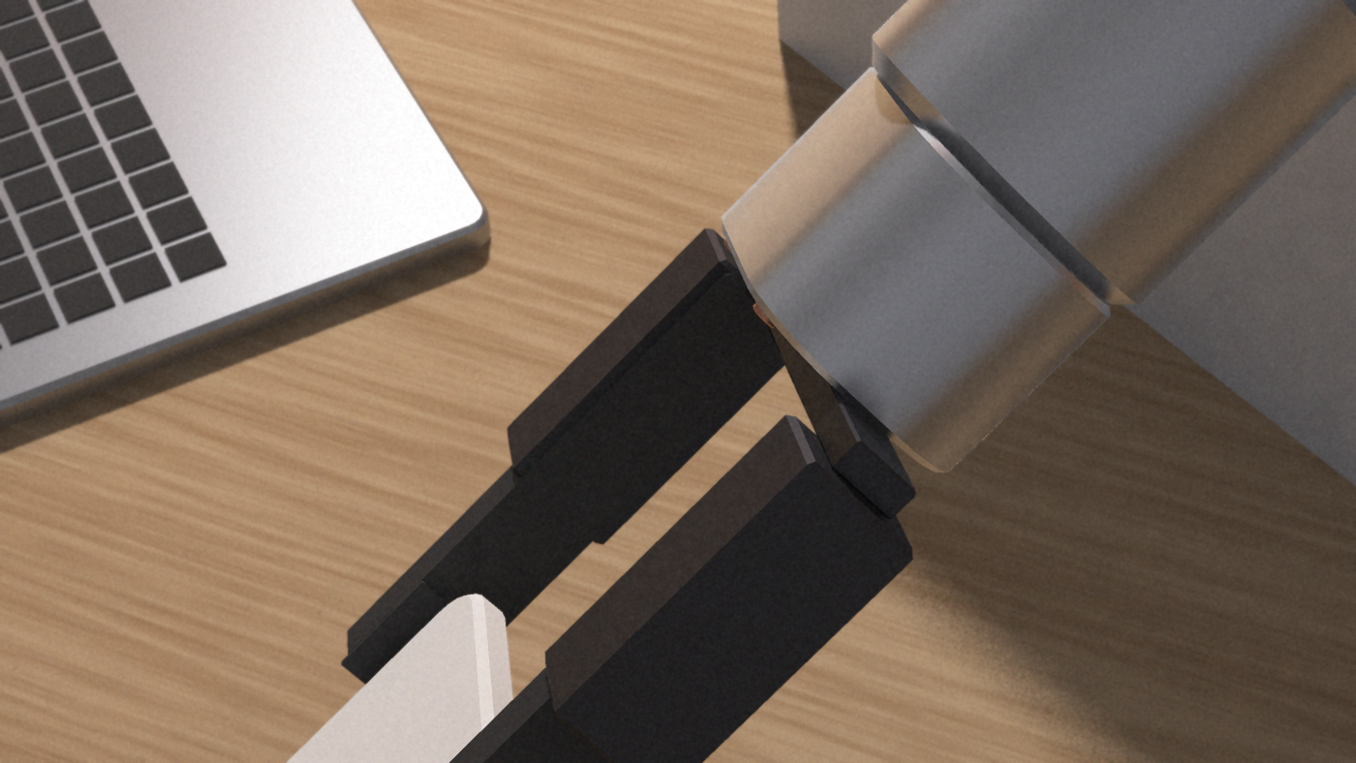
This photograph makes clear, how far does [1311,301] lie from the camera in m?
0.811

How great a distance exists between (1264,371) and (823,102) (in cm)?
19.6

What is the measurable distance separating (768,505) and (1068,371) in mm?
488

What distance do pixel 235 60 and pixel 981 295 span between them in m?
0.601

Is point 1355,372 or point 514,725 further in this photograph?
point 1355,372

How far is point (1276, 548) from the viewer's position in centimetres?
82.7

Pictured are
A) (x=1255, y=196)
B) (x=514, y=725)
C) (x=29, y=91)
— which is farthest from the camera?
(x=29, y=91)

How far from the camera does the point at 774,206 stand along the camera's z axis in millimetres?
449

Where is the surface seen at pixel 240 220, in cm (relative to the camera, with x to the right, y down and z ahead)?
(-14.4, -5.3, 92.7)

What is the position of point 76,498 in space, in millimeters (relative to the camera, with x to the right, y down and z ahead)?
(-185, 36, 867)

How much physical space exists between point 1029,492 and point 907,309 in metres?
0.433

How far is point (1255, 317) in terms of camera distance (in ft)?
2.749

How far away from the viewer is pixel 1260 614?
2.661ft

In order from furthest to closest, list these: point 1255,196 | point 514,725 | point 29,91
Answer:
point 29,91 > point 1255,196 > point 514,725

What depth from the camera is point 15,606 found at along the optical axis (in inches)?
33.08

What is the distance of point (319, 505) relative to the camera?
85.9cm

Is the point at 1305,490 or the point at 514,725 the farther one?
the point at 1305,490

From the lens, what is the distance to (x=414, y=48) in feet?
3.270

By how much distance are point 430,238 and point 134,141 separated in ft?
0.380

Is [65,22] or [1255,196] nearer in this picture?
[1255,196]

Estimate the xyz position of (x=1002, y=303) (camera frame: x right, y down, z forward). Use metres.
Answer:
(0.049, -0.012, 0.423)

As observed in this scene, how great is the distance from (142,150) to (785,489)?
59.1cm

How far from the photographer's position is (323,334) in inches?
35.71
